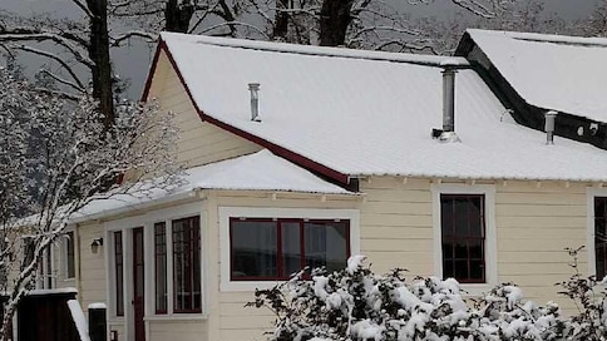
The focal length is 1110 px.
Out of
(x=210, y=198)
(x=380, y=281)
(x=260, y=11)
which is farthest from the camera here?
(x=260, y=11)

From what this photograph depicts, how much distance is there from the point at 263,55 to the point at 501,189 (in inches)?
221

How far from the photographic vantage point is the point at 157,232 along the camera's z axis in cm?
1636

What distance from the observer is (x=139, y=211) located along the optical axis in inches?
643

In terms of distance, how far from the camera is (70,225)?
1853 cm

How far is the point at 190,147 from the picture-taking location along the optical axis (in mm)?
18972

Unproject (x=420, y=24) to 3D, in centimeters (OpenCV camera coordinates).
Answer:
(334, -417, 3245)

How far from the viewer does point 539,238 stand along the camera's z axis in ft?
56.2

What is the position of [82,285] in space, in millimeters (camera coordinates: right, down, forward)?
(-3919, 2027, 19305)

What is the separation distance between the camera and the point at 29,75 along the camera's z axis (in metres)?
30.2

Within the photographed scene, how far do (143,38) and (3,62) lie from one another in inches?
157

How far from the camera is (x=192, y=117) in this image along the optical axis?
742 inches

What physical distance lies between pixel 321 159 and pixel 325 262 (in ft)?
4.71

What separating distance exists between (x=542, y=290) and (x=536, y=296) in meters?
0.16

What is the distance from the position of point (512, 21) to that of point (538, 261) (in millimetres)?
23323

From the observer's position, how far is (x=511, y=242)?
55.3 feet

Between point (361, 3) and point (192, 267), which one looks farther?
point (361, 3)

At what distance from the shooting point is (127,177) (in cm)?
2077

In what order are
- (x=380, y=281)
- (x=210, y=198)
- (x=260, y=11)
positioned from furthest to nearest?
(x=260, y=11) > (x=210, y=198) > (x=380, y=281)

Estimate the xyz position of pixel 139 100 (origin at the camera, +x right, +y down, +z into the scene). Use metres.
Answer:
(-3.14, -1.33, 21.18)

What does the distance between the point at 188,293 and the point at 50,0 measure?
1381cm
